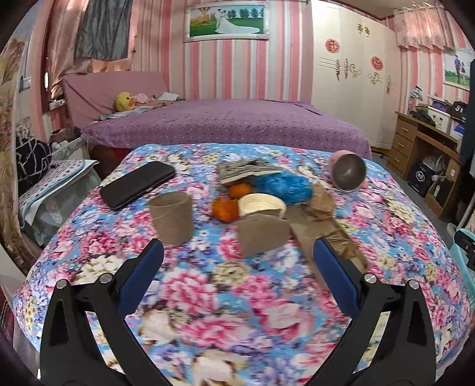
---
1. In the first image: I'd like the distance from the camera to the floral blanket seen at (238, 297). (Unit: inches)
6.1 in.
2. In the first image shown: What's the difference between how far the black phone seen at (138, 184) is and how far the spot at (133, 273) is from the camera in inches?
9.1 in.
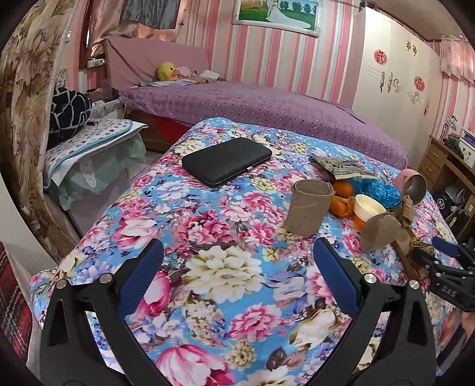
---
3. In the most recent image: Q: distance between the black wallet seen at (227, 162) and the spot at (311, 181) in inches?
5.2 in.
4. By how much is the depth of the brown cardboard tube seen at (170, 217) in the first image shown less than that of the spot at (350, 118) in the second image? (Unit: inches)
37.9 in.
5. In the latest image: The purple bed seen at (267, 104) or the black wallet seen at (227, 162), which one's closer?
The black wallet.
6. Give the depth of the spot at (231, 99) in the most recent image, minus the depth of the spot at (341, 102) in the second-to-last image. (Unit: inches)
-38.5 in.
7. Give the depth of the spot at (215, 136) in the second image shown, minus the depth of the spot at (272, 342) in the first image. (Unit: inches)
10.4 in.
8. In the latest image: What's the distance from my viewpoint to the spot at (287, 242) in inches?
7.3 in.
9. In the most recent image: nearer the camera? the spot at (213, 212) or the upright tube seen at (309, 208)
The upright tube seen at (309, 208).
